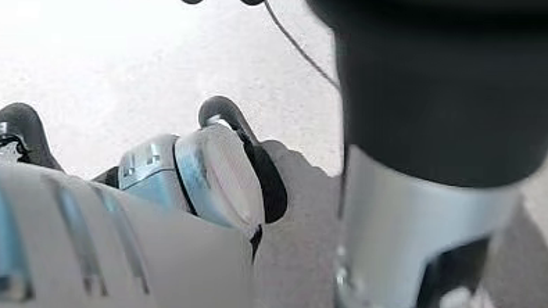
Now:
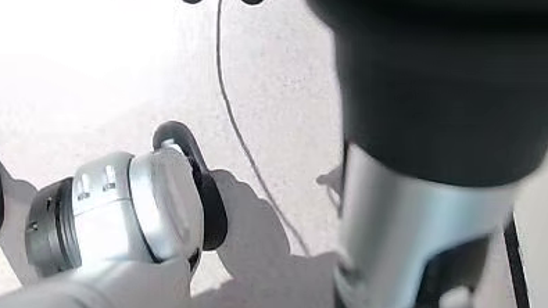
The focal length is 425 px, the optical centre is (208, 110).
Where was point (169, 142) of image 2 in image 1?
[216, 118]
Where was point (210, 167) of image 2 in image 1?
[260, 138]
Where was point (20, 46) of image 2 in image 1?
[55, 37]
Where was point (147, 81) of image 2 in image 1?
[185, 57]
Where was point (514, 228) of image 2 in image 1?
out of view
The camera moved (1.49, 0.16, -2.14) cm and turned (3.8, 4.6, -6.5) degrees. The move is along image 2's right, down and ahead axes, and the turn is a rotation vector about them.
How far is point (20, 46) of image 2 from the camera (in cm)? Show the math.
Match in image 1: (55, 37)
Lens distortion: small
With the camera's turn undone = (55, 37) rotated by (-3.8, -4.6, 6.5) degrees = (25, 45)
Shift in x = 25 − 20 = 5 px, too small to triangulate
Depth ≈ 64.3 cm
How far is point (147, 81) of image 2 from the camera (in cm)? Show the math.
Match in image 1: (185, 57)
Lens distortion: small
With the camera's turn undone = (185, 57) rotated by (-3.8, -4.6, 6.5) degrees = (155, 81)
Shift in x = 155 − 147 = 8 px, too small to triangulate
Depth ≈ 63.3 cm
